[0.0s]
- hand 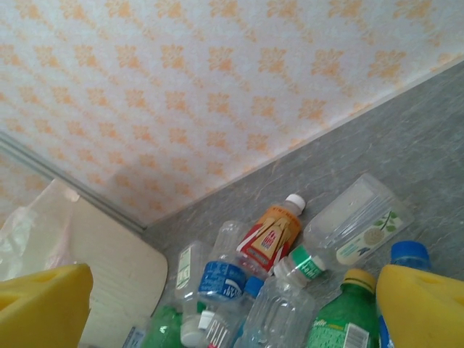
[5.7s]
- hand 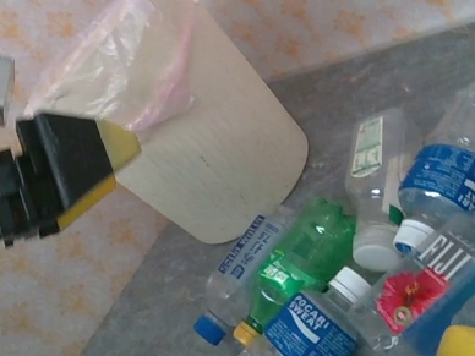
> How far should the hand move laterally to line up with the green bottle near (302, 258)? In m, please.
0.096 metres to the right
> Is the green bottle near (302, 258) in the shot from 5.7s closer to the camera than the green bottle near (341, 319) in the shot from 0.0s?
nope
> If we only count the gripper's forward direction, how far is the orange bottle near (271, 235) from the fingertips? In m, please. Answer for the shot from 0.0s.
0.237 metres
